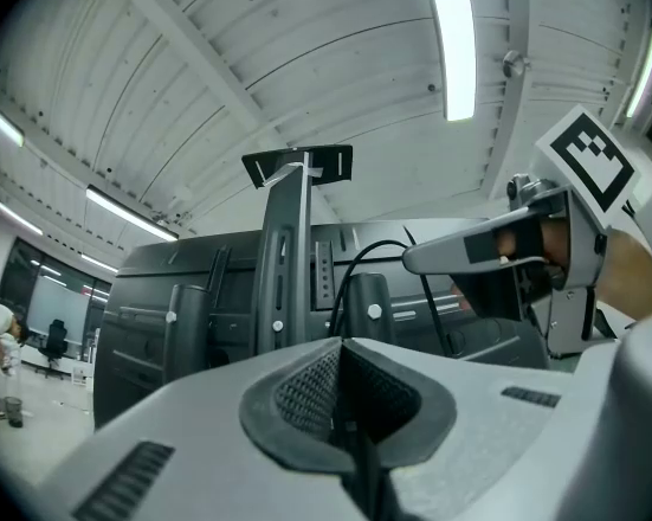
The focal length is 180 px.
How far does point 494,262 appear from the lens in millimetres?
86

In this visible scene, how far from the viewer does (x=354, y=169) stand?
1.659 m

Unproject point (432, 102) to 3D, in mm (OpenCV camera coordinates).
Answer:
(823, -1267, 988)

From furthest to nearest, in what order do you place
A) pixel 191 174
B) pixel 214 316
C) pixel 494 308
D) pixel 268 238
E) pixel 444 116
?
pixel 191 174 > pixel 444 116 > pixel 268 238 > pixel 214 316 > pixel 494 308

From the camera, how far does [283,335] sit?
0.198 meters

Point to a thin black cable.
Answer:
(379, 244)

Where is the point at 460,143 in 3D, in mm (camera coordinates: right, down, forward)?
(1310, -1157, 1286)

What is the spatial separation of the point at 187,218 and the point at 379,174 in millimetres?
2438

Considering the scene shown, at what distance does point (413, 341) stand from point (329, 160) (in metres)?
0.403

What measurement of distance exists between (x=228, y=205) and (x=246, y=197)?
11.01 inches

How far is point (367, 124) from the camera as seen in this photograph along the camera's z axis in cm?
122.9

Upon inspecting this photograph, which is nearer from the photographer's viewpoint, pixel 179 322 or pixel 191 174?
pixel 179 322

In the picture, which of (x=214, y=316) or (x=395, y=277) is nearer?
(x=214, y=316)

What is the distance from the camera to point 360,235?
1.301 feet

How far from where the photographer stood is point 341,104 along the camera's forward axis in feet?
3.558

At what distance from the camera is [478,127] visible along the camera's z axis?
1080mm

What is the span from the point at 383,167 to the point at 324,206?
2.569ft

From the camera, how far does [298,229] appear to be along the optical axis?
0.848 feet
